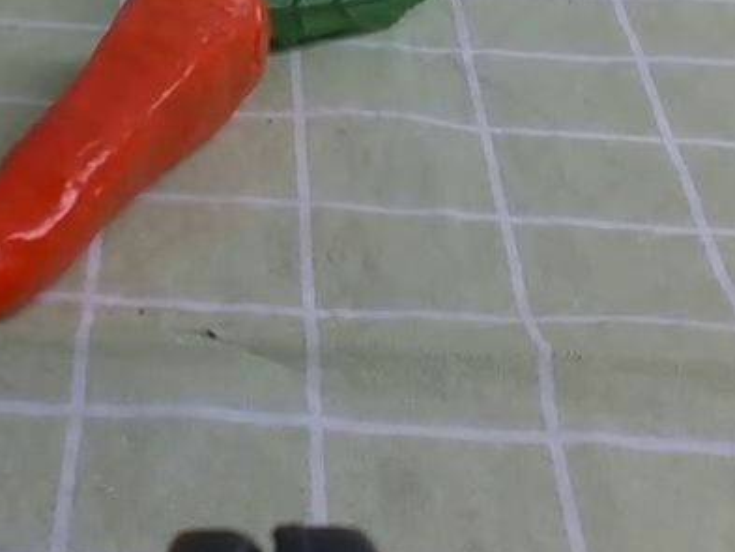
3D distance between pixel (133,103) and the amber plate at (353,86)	Can't see any amber plate
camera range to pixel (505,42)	47.5 cm
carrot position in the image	(105,130)
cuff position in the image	No cuff in this image
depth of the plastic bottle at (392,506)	Can't see any plastic bottle
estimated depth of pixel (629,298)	38.8 cm
